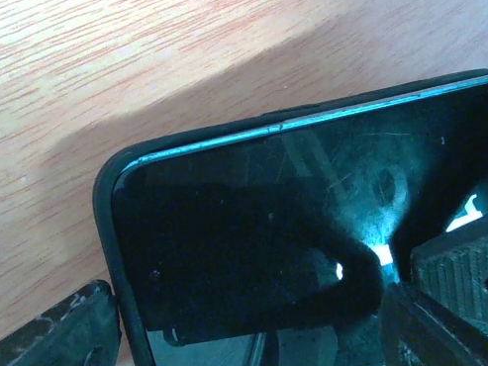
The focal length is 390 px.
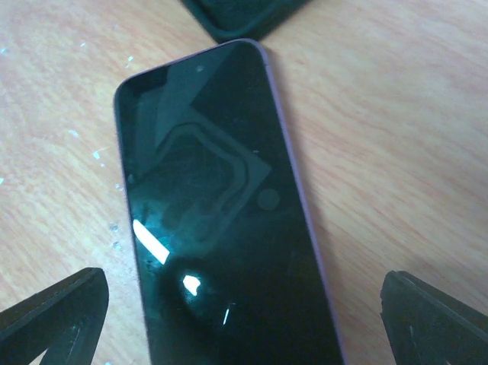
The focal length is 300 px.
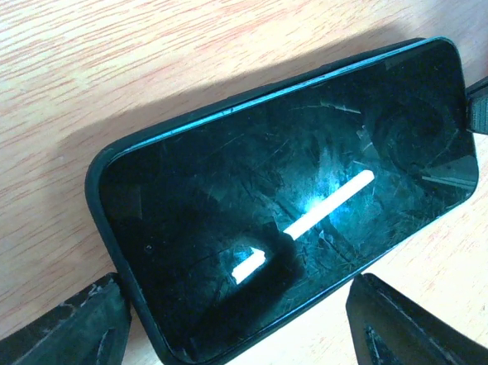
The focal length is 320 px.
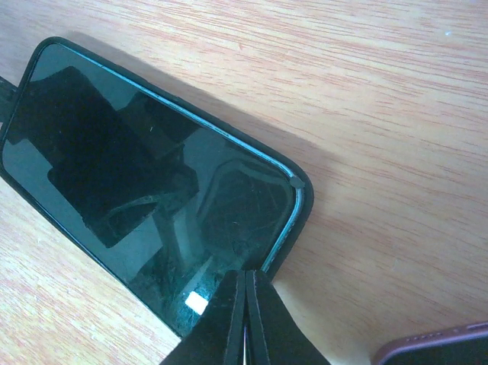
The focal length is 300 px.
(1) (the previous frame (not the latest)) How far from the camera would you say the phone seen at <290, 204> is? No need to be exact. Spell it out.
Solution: eleven centimetres
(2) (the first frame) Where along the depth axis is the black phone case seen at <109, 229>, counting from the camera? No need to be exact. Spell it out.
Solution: nine centimetres
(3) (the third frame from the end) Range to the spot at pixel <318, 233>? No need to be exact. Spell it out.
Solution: eleven centimetres
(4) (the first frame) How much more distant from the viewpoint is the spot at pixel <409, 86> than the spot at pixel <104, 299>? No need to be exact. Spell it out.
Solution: five centimetres
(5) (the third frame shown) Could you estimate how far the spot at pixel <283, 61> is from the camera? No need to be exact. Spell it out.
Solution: twelve centimetres
